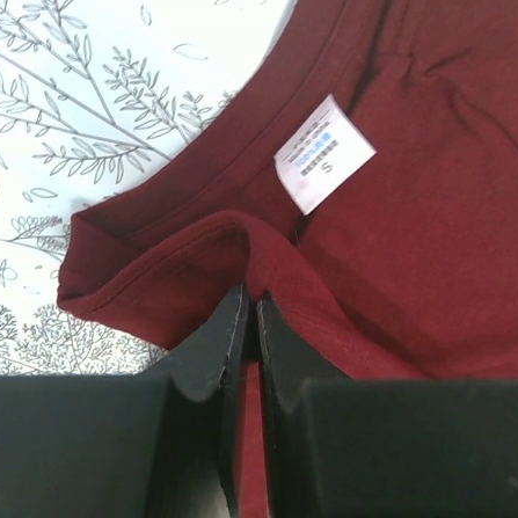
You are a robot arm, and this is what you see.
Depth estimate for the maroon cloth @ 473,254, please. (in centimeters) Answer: 20.3
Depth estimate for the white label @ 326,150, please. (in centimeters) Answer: 14.9
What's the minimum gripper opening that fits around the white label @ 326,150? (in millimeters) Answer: 31
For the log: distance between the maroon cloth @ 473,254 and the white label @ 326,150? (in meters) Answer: 0.098
